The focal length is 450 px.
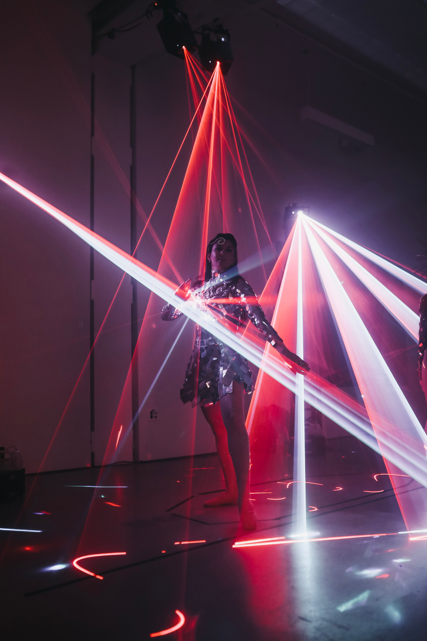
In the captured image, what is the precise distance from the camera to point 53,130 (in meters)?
3.47

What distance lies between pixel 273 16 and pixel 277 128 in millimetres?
1102

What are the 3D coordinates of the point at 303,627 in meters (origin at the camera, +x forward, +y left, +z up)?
(1.10, -0.22, -0.75)

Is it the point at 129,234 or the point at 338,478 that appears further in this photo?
the point at 129,234

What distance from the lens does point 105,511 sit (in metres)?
2.17

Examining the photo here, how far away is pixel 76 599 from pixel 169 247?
122 inches

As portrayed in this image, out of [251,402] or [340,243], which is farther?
[340,243]

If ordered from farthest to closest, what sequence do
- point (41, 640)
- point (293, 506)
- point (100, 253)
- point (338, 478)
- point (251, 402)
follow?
point (251, 402)
point (100, 253)
point (338, 478)
point (293, 506)
point (41, 640)

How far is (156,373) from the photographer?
3.84 m

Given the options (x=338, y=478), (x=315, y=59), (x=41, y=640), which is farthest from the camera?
(x=315, y=59)

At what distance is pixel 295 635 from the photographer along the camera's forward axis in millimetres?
1065

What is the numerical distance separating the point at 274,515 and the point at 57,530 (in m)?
0.95

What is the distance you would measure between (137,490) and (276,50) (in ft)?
14.9

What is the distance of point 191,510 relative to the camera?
7.23 ft

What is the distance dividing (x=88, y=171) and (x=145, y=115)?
813mm

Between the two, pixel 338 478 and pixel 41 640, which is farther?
pixel 338 478

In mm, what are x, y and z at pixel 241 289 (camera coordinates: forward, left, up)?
(2096, -131, 143)

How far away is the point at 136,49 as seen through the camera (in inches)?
146

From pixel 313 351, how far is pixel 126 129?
2.83 metres

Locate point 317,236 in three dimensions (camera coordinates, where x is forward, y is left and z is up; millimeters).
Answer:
(5637, -1300, 1047)

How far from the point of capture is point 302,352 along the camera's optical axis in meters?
4.67

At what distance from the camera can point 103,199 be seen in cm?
368

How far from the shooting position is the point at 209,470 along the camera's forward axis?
3.26 m
